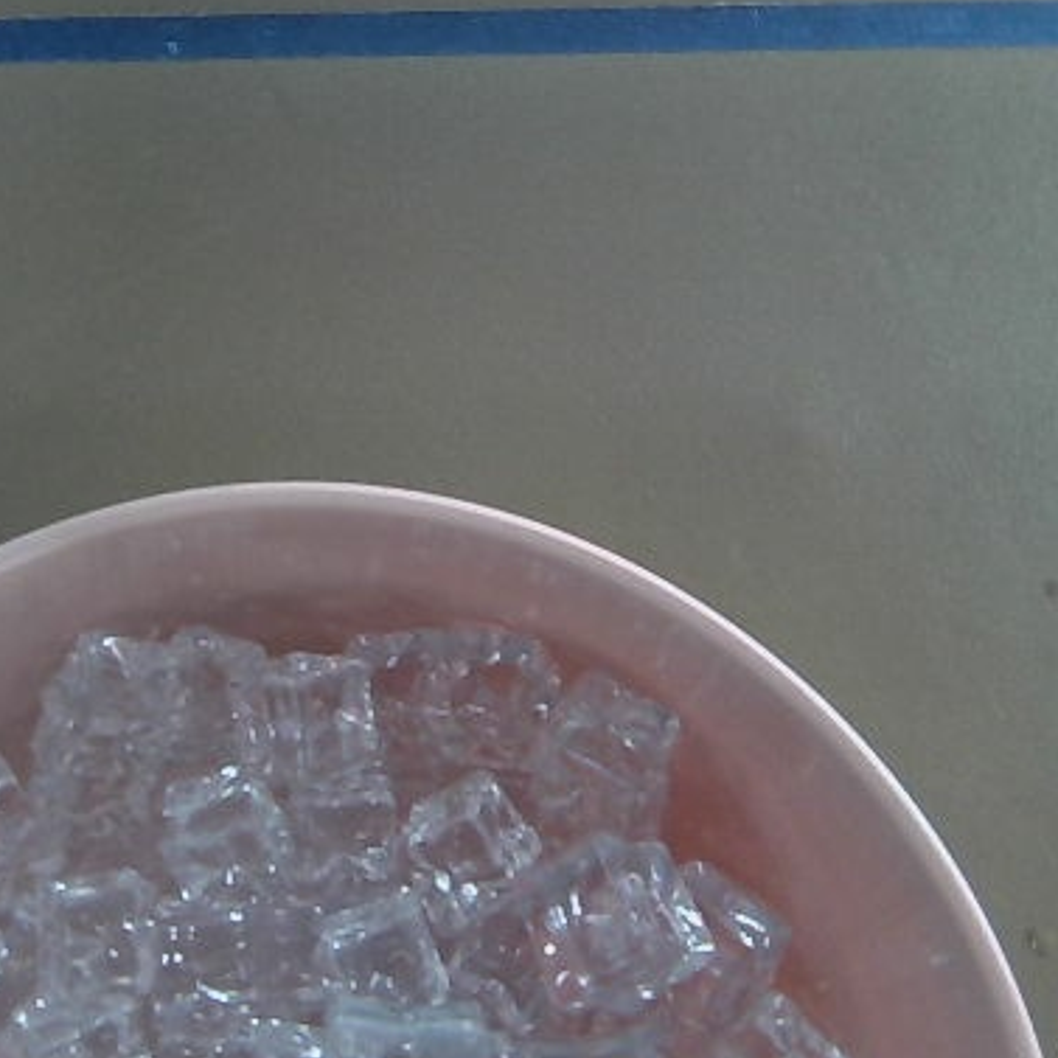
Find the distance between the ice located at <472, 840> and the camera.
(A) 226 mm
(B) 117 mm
A
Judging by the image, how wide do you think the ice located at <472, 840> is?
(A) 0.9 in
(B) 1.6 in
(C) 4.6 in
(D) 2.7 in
A
